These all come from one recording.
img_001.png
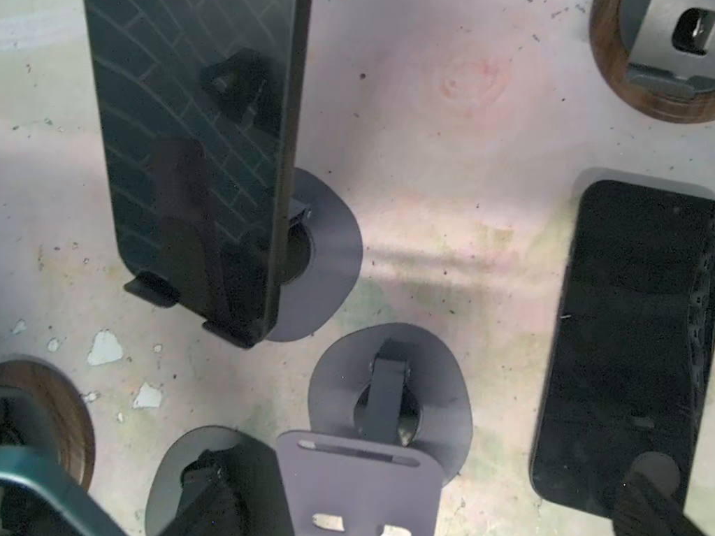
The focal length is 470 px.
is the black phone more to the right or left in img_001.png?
right
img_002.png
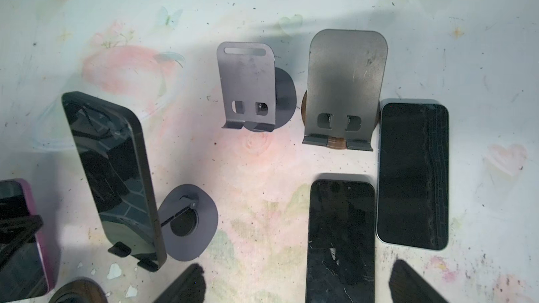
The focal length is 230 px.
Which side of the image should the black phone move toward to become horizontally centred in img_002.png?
right
